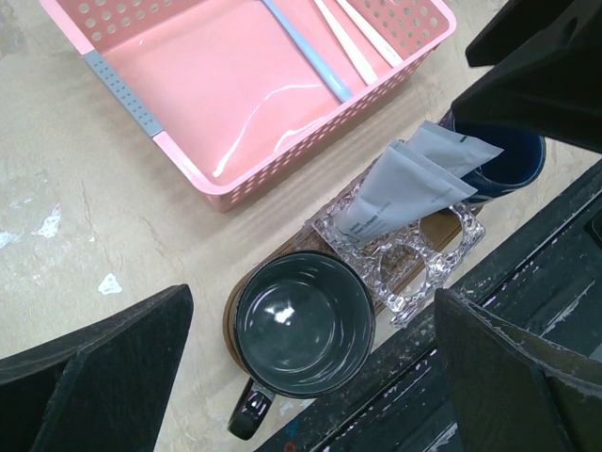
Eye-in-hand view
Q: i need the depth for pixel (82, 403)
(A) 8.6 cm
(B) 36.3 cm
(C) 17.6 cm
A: (A) 8.6 cm
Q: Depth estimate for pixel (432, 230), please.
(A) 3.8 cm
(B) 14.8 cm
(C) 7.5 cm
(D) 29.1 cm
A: (D) 29.1 cm
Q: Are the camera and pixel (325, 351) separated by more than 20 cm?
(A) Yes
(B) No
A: (A) Yes
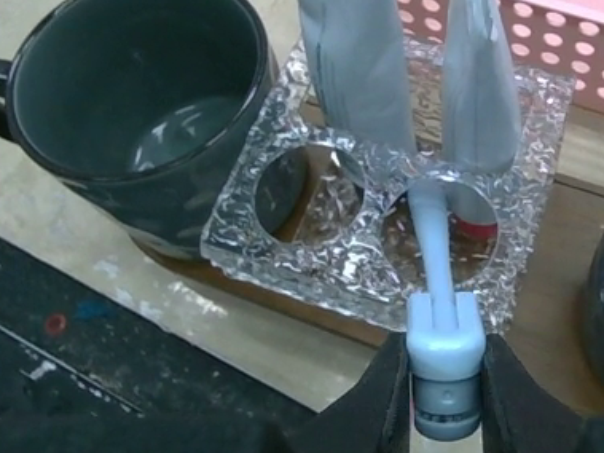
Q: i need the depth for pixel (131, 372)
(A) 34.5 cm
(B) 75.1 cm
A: (A) 34.5 cm
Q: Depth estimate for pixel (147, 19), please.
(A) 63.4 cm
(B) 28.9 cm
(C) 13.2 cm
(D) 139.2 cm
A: (B) 28.9 cm
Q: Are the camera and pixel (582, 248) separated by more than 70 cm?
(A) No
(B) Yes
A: (A) No
